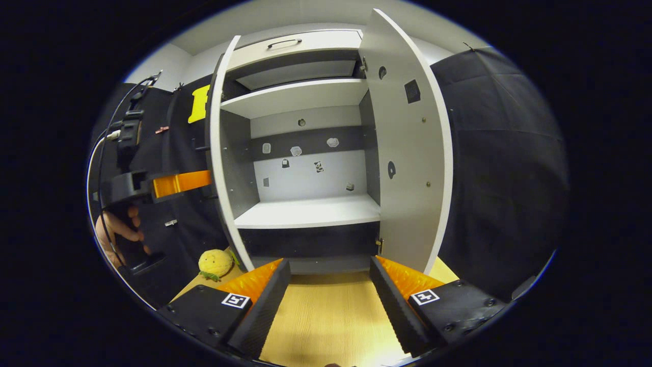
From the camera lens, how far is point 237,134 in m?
0.526

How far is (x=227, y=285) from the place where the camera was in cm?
8.2

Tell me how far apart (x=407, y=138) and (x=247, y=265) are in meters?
0.608

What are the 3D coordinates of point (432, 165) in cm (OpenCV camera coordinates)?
(13.6, -3.2, 17.6)

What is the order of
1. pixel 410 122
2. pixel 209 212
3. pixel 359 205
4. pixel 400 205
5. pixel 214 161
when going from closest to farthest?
1. pixel 410 122
2. pixel 400 205
3. pixel 214 161
4. pixel 359 205
5. pixel 209 212

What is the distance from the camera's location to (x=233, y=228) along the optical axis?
425 millimetres

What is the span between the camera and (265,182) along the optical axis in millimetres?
689

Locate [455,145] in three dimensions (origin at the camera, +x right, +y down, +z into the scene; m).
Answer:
(0.769, -0.289, 0.718)

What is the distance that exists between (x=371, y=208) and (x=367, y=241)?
0.163m

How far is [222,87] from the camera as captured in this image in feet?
1.234

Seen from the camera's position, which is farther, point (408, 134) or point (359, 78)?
point (359, 78)

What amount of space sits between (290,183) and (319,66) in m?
0.584

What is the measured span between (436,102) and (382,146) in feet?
0.743

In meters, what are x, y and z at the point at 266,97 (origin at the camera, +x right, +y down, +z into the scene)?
(-0.198, -0.334, 0.427)

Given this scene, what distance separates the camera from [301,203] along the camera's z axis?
0.637 m

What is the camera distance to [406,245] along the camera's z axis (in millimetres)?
267

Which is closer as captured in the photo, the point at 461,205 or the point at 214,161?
the point at 214,161

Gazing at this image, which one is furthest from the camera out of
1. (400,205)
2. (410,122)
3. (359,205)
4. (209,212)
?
(209,212)

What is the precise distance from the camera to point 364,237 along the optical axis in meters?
0.589

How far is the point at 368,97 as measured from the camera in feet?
1.500

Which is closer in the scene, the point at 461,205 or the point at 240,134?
the point at 240,134

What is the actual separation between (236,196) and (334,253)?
1.358 feet

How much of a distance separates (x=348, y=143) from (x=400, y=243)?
49.1 cm
